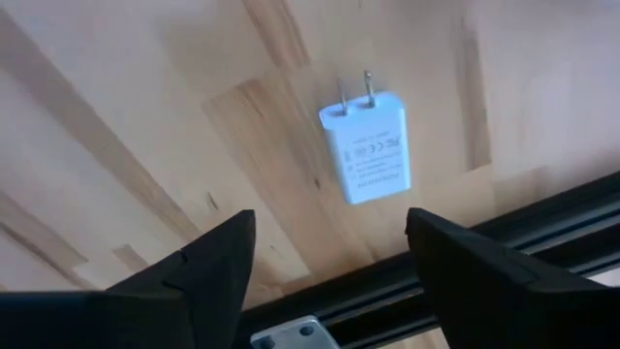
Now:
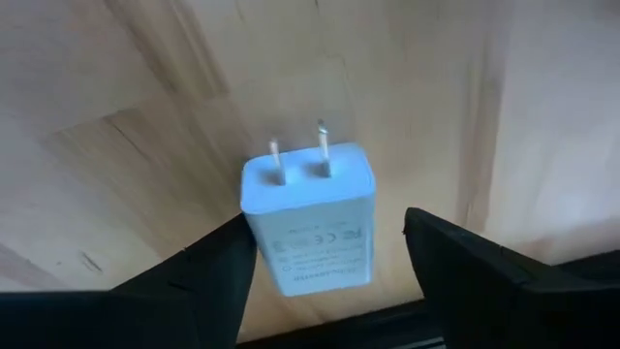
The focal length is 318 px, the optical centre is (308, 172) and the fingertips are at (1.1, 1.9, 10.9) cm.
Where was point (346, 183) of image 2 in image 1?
[385, 108]
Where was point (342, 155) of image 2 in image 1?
[381, 95]
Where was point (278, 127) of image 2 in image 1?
[340, 83]
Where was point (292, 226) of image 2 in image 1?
[355, 138]
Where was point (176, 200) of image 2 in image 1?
[275, 147]
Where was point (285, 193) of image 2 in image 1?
[348, 118]
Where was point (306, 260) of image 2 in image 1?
[365, 167]
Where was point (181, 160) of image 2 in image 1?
[281, 114]
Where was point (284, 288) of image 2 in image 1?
[352, 196]
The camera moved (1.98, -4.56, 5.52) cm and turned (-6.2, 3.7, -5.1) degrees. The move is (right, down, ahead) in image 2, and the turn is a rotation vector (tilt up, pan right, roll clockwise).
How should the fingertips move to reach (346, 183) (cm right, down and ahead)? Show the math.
In image 1: (385, 108)
Lens distortion: small
Without the rotation = (385, 108) rotated by (6.2, -3.7, 5.1) degrees = (372, 79)
Disparity in y = 79 - 183 = -104 px
Pixels from centre = 79 - 172 = -93 px
Depth = (focal length * move down - pixels from centre * move ahead) / disparity = (318 * (-4.56) - (-93) * 5.52) / (-104) = (-1450.08 - (-513.36)) / (-104) = -936.72 / (-104) = 9.0 cm
Right of the camera = (x - centre x) * depth / focal length = (346 - 308) * 9.0 / 318 = 1.1 cm
Down from the camera = (y - centre y) * depth / focal length = (183 - 172) * 9.0 / 318 = 0.3 cm
Offset = (right, down, depth) - fingertips = (1.1, 0.3, 9.0) - (1.1, 1.9, 10.9) = (0.0, -1.6, -1.9) cm
Between the fingers? no
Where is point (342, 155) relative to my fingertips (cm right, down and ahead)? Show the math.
In image 1: (381, 95)
Lens distortion: small
Without the rotation = (381, 95) rotated by (6.2, -3.7, 5.1) degrees = (370, 65)
Disparity in y = 65 - 155 = -90 px
Pixels from centre = 65 - 172 = -107 px
Depth = (focal length * move down - pixels from centre * move ahead) / disparity = (318 * (-4.56) - (-107) * 5.52) / (-90) = (-1450.08 - (-590.64)) / (-90) = -859.44 / (-90) = 9.5 cm
Right of the camera = (x - centre x) * depth / focal length = (342 - 308) * 9.5 / 318 = 1.0 cm
Down from the camera = (y - centre y) * depth / focal length = (155 - 172) * 9.5 / 318 = -0.5 cm
Offset = (right, down, depth) - fingertips = (1.0, -0.5, 9.5) - (1.1, 1.9, 10.9) = (-0.1, -2.4, -1.4) cm
Between the fingers? no
